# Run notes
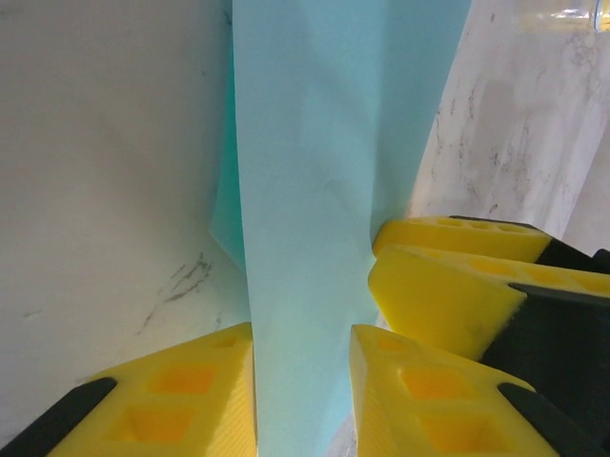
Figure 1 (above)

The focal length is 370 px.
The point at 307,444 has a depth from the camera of 0.16 meters.
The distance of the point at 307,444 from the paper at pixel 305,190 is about 0.11 meters.
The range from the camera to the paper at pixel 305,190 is 0.11 meters.
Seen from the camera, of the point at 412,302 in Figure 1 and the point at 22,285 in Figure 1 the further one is the point at 412,302 in Figure 1.
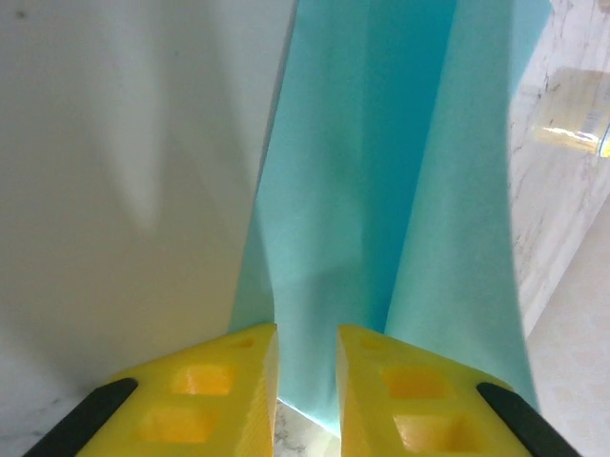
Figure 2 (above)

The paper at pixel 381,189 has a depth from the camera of 0.10 meters.
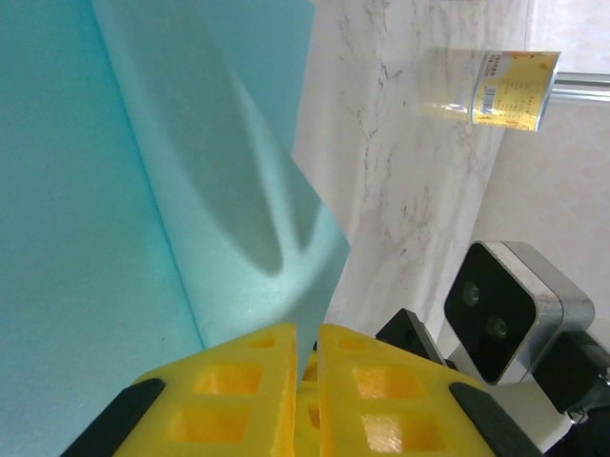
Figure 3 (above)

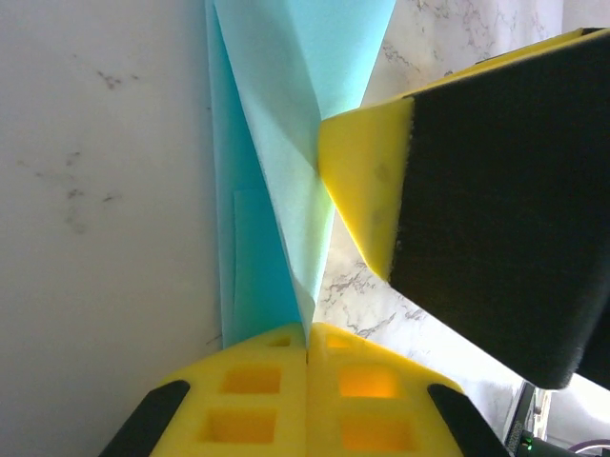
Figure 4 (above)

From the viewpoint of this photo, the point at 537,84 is 0.05 meters away.
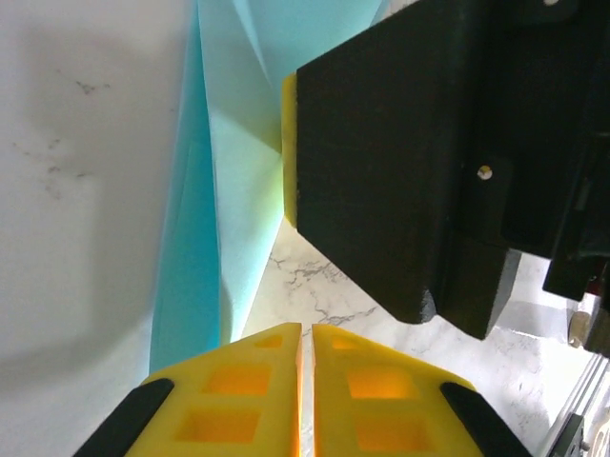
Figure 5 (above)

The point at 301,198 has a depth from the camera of 0.09 meters.
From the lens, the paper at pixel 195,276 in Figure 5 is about 0.10 meters away.
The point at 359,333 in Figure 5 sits 0.15 meters from the camera.
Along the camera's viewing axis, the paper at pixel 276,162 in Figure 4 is 0.08 meters out.
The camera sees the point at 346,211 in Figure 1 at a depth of 0.12 meters.
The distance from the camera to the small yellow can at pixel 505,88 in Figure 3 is 0.35 meters.
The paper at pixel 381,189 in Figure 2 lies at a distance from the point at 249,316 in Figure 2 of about 0.05 meters.
